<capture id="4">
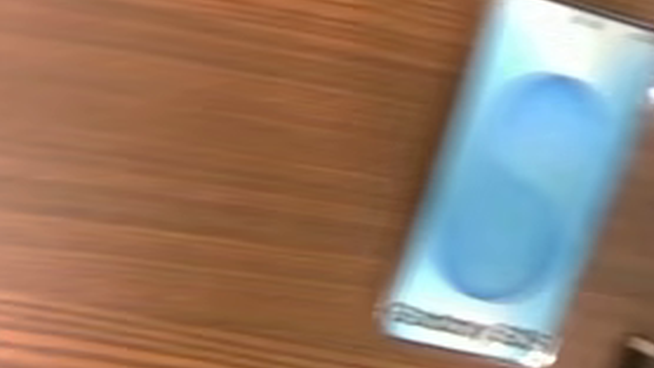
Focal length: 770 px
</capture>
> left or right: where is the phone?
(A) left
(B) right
B
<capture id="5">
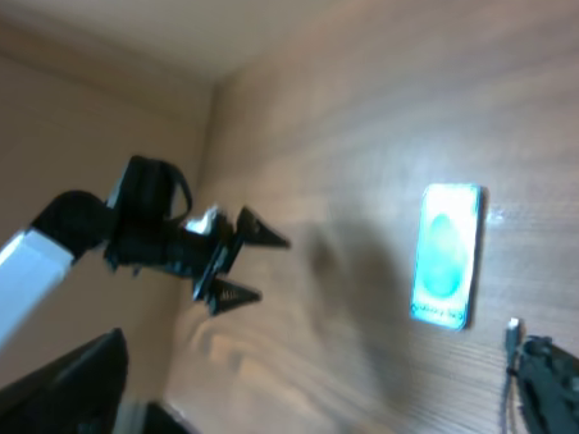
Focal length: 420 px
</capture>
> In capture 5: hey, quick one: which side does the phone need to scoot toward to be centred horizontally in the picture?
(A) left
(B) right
A
